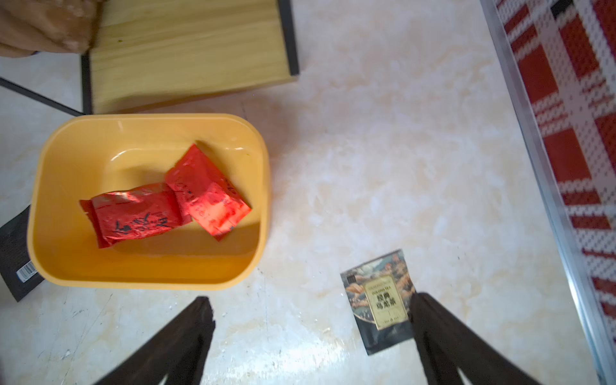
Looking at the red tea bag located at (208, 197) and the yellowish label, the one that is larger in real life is the red tea bag.
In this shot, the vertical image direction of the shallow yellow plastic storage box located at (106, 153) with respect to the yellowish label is up.
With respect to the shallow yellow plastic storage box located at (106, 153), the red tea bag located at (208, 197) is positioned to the right in the frame.
